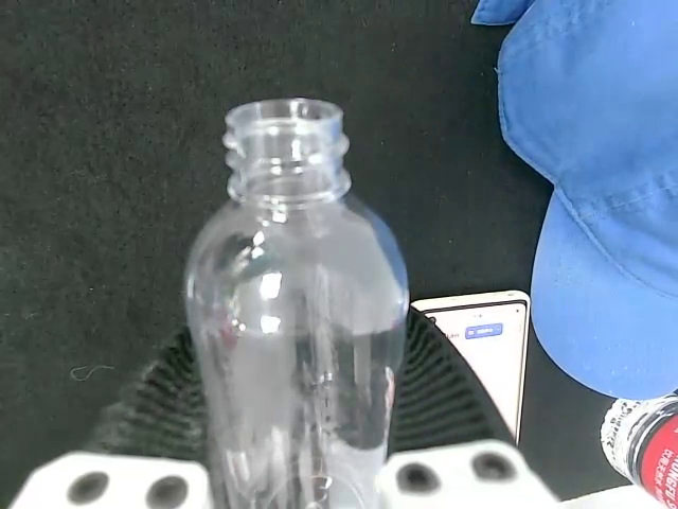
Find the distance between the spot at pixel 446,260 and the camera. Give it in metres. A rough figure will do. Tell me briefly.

The camera sees the spot at pixel 446,260 at a depth of 0.26 metres.

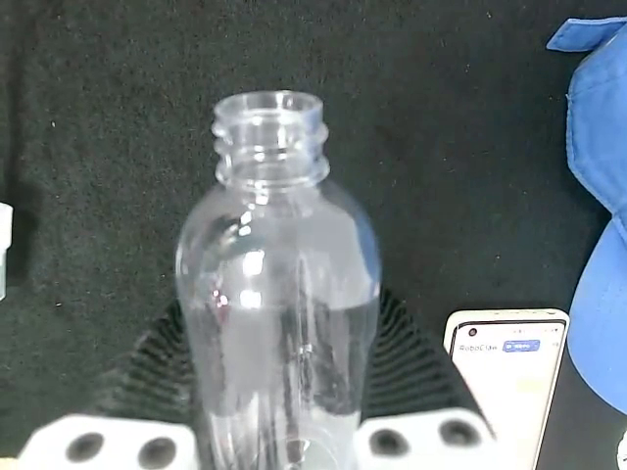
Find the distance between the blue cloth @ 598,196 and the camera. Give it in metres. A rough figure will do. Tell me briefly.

The camera sees the blue cloth @ 598,196 at a depth of 0.22 metres.

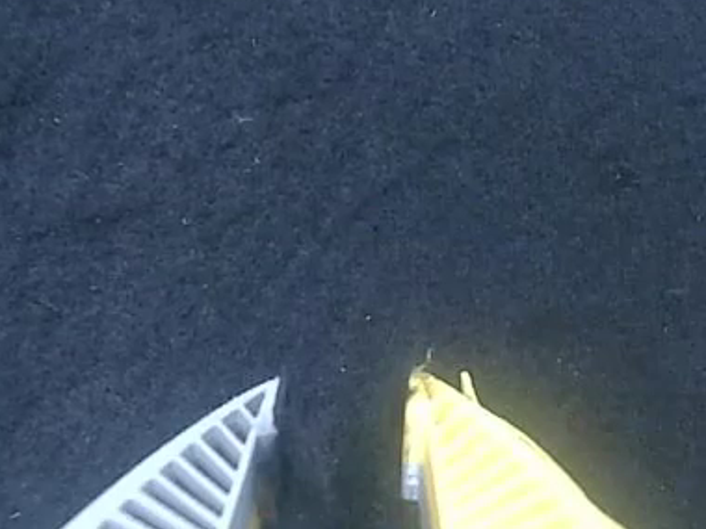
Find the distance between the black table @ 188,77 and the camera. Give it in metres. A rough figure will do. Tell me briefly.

The camera sees the black table @ 188,77 at a depth of 0.21 metres.

